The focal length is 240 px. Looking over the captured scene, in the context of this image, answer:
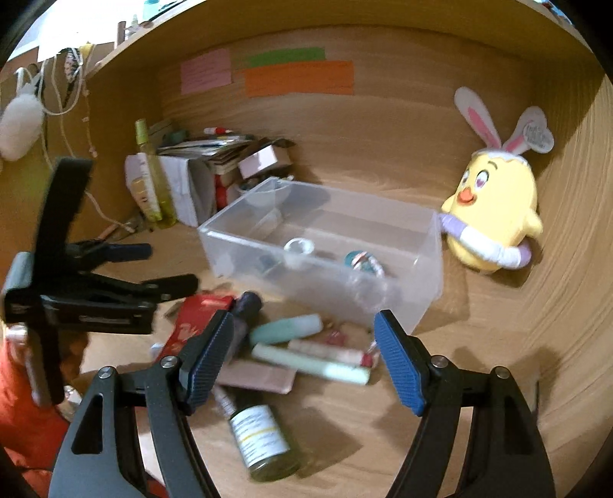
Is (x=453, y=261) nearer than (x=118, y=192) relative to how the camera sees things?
Yes

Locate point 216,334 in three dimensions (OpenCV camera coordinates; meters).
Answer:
(-0.035, 0.033, 0.089)

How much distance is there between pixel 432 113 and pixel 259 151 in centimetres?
30.0

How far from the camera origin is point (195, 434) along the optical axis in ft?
0.467

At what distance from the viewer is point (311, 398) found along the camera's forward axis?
6.97 inches

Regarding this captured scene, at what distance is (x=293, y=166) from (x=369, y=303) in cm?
32.7

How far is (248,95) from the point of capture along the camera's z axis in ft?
1.236

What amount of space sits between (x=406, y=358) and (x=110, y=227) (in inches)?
22.79

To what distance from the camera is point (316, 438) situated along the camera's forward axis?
0.483ft

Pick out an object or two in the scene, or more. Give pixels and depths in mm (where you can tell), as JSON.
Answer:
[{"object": "counter", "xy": [383, 441], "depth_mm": 139}, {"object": "white tape roll", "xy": [299, 247]}, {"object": "braided cord", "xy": [362, 261]}]

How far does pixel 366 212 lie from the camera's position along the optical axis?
0.325 meters

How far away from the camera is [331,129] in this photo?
0.375 meters

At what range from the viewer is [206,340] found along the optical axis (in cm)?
8.3

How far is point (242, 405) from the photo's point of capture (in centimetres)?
16.7

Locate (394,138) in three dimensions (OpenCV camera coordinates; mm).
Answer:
(155, -195, 344)

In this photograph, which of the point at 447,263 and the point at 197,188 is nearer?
the point at 447,263

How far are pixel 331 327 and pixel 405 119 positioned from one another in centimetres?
33.8

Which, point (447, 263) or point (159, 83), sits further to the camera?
point (159, 83)
